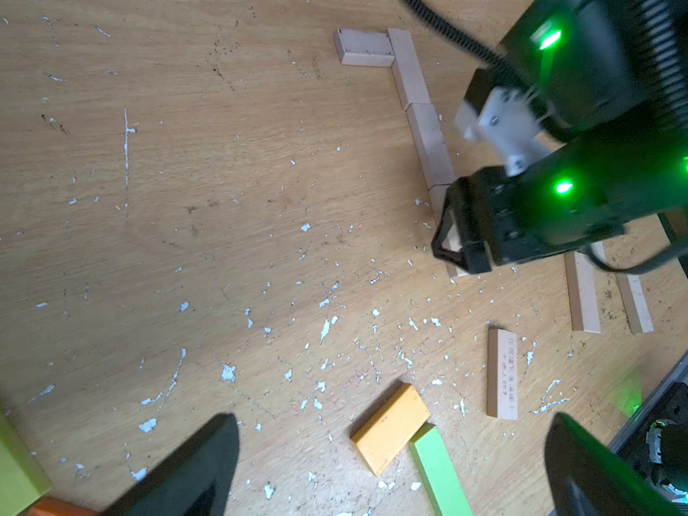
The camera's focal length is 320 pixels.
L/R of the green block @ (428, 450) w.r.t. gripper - right
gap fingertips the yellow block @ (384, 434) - 166 mm
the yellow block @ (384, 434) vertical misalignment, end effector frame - down: 137 mm
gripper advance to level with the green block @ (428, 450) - 97 mm
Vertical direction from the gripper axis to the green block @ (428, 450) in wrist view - down
